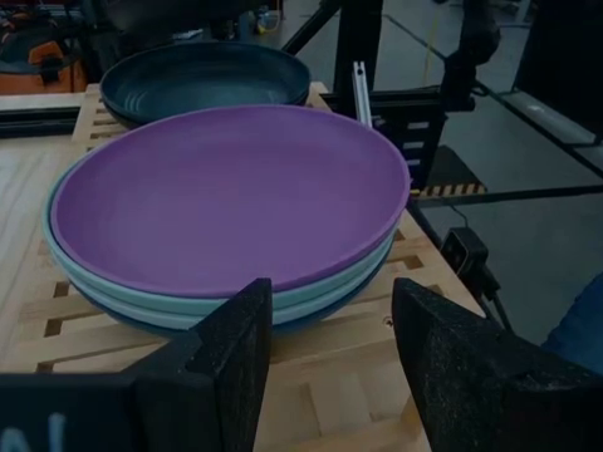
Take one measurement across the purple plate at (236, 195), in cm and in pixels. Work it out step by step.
Actual span ≈ 19.0 cm
Edges: (52, 220), (408, 182)
Span in the image = sqrt((408 - 52)^2 + (220 - 182)^2) = 358 px
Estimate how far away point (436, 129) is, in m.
0.863
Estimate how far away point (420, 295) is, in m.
0.092
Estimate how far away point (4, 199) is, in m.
0.572
